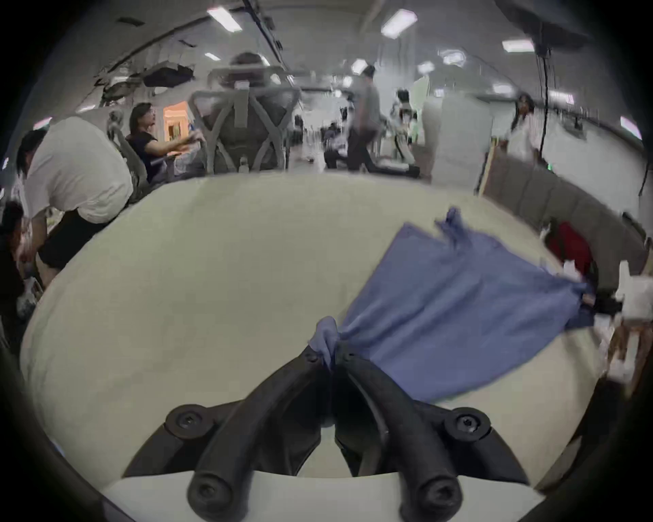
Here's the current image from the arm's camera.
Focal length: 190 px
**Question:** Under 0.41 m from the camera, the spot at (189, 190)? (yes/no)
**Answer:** No.

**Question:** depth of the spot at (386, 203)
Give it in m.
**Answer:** About 0.57 m.

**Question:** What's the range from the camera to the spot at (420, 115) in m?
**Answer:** About 2.53 m.

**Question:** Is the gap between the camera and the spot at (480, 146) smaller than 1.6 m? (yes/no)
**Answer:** No.

